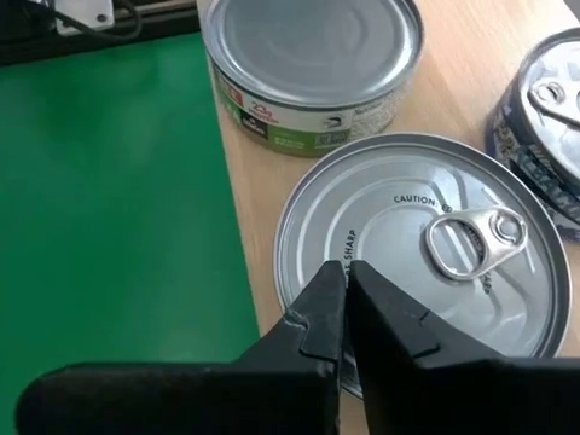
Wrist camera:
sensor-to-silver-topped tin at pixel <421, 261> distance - 11.3 centimeters
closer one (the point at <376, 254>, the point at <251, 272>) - the point at <376, 254>
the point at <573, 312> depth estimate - 13.5 centimeters
